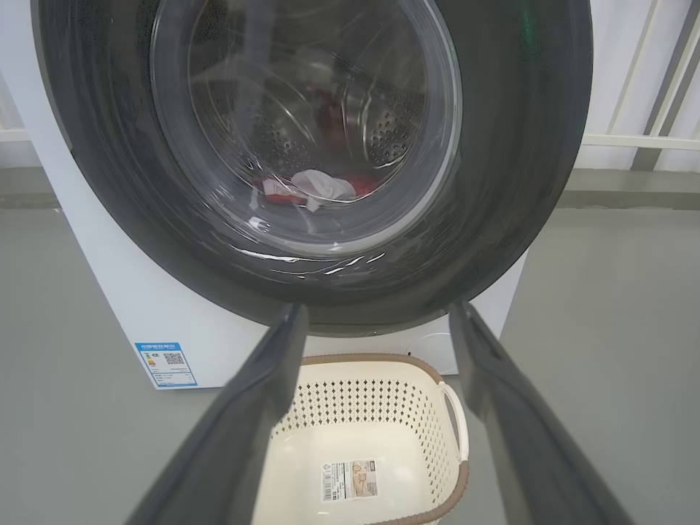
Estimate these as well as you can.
A straight line from the surface at [697, 288] to the surface at [63, 296] would be 168.5 cm long.
Along the camera's viewing axis, the surface at [697, 288] is 88.2 cm out.
The Euclidean distance from the surface at [558, 255] to the surface at [638, 265] measures 23.3 cm.
